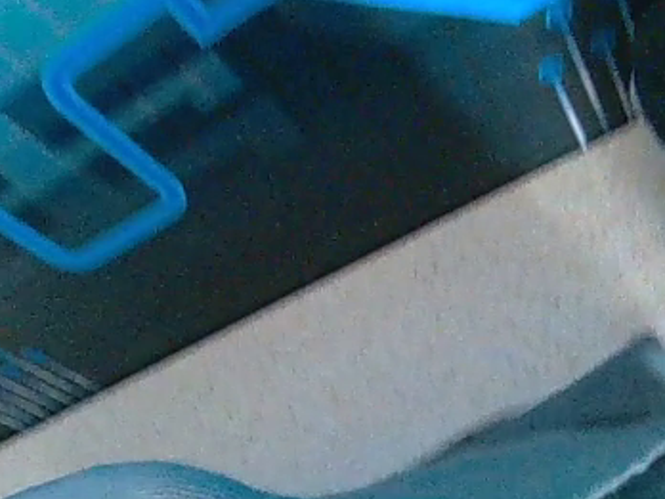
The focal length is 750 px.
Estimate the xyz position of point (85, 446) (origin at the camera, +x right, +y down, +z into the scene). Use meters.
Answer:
(-0.239, 0.190, 0.703)

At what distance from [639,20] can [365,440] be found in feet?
1.104

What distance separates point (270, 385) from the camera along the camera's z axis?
24.47 inches

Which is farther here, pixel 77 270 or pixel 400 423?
pixel 77 270

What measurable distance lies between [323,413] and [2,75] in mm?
329

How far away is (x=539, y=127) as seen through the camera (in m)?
0.555

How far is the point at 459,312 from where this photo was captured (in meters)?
0.560

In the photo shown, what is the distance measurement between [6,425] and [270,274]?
350mm

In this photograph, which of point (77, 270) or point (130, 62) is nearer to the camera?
point (130, 62)

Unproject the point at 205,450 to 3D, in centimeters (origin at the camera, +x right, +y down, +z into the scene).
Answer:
(-10.8, 17.0, 62.2)

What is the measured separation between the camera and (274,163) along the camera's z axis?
0.541 meters

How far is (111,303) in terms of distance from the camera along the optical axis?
2.067 ft

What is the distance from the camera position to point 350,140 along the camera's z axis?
0.536 meters

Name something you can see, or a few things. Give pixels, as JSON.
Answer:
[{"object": "t-shirt", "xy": [497, 498]}]

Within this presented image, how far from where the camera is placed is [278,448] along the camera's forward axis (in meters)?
0.584

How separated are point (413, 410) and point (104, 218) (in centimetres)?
26.9

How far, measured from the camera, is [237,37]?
460 millimetres
